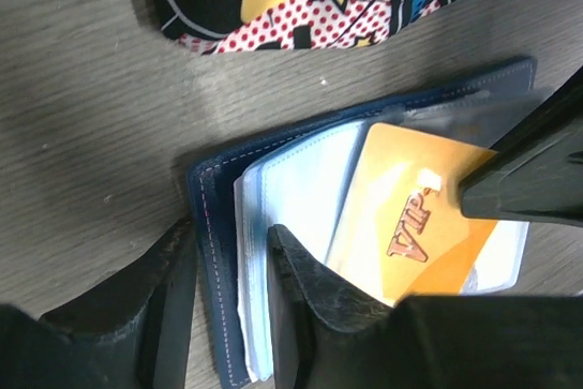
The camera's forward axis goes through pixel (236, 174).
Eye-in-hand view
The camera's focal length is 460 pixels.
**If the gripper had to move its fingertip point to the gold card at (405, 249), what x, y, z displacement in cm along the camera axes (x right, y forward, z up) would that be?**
[6.7, 2.8, -1.1]

